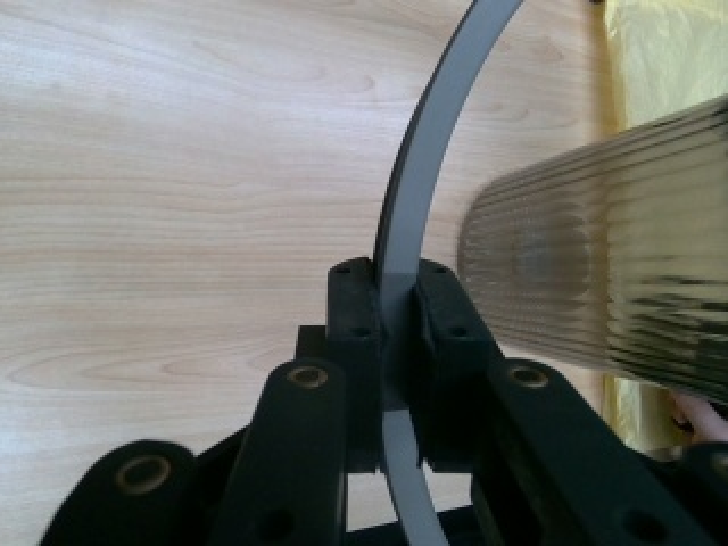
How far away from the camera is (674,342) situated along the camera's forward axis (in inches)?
11.57

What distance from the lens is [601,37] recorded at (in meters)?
0.53

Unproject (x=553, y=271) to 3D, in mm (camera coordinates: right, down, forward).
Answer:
(135, -1, 360)

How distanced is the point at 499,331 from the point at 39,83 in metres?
0.39

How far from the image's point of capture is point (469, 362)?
7.8 cm

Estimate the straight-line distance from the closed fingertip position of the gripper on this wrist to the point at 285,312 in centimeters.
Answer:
26.4

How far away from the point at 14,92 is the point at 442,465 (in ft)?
1.12

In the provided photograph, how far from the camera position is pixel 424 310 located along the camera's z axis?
3.45 inches

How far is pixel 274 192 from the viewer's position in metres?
0.37

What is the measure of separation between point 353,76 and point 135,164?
18.5cm

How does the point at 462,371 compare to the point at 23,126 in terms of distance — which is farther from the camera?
the point at 23,126

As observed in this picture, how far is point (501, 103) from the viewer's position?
0.47 meters

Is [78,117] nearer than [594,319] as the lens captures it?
Yes

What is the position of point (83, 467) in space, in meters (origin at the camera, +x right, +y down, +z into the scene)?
(-0.182, 0.126, 0.306)

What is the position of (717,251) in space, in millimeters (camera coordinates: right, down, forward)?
(183, -11, 264)

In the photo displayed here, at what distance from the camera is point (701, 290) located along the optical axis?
0.899 ft

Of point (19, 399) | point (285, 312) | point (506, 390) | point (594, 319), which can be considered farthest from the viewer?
point (285, 312)

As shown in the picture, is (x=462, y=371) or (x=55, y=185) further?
(x=55, y=185)

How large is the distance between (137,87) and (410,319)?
30.9 cm

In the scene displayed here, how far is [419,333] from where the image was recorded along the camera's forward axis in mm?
89

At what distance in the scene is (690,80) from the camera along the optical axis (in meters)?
0.57

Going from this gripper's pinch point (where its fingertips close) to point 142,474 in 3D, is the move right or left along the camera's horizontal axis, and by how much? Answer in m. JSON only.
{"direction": "left", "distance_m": 0.030}

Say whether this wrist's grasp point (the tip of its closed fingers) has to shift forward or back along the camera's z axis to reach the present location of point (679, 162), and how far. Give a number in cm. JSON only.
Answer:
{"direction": "forward", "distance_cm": 17.0}

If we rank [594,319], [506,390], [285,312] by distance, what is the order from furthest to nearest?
[285,312] > [594,319] > [506,390]

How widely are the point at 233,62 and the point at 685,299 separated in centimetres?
32.8

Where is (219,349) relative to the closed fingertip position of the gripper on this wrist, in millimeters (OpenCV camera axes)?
(-108, 48, 233)

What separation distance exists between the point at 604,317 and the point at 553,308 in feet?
0.13
